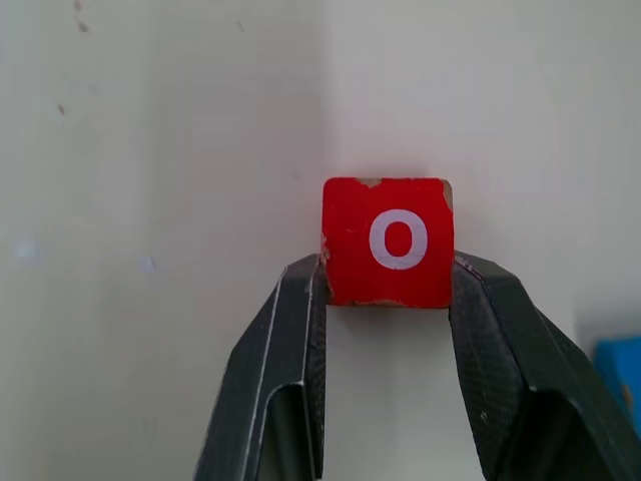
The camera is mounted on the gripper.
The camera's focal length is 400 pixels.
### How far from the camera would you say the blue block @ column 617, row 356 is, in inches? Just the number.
3.7

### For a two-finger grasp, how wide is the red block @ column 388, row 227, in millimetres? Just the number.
32

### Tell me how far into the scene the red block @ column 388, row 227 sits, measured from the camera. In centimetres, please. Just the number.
9.7

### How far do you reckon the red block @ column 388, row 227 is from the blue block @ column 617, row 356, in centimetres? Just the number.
6.4

